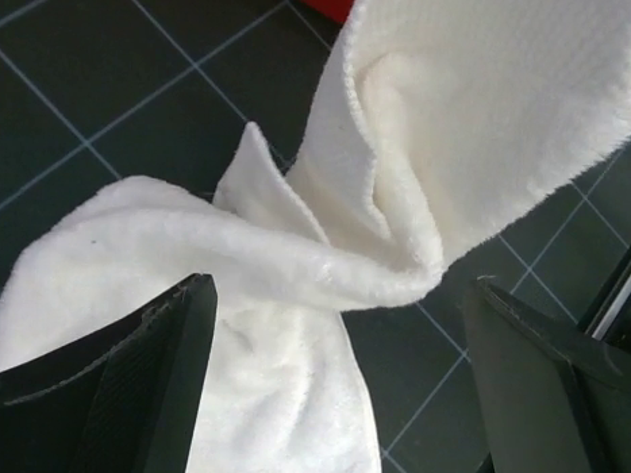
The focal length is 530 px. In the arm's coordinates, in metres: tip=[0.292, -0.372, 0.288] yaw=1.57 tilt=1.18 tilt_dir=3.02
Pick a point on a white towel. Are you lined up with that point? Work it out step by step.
White towel: pixel (514, 39)
Spot straight below the gripper: (241, 341)
Gap right in the picture ≈ 0.049 m
Gap up in the picture ≈ 0.076 m
Picture right, in the arm's axes = (cos(yaw), sin(yaw)) = (cos(1.57), sin(1.57)) = (0.001, 1.000)
Picture up, in the arm's axes = (-sin(yaw), cos(yaw)) = (-1.000, 0.001)
Move = gap right × picture right + gap up × picture up = 0.049 × (0.001, 1.000) + 0.076 × (-1.000, 0.001) = (-0.076, 0.049) m
New position = tip + move = (0.292, -0.372) + (-0.076, 0.049) = (0.216, -0.323) m
Distance to move = √((-0.076)² + 0.049²) = 0.090 m
Lined up (within 0.02 m)? 0.090 ≥ 0.02, so no
